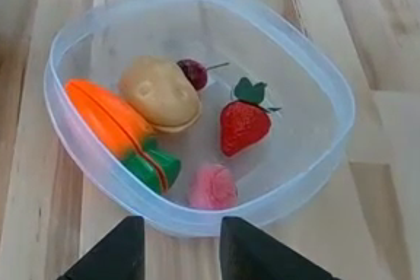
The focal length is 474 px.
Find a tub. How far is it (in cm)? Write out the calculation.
Position in the image: (318, 82)
Endpoints: (93, 11), (303, 206)
Size in pixels = sqrt((303 - 93)^2 + (206 - 11)^2) = 287 px
Actual size ≈ 19.8 cm
Distance = focal length * actual size / size in pixels = 474 * 19.8 / 287 = 32.7 cm
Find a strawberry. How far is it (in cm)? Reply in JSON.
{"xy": [244, 124], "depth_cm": 28.9}
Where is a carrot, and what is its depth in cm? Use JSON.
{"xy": [108, 118], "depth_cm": 27.1}
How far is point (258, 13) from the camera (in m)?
0.352
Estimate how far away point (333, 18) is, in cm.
41.4
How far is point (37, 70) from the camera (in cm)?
33.8
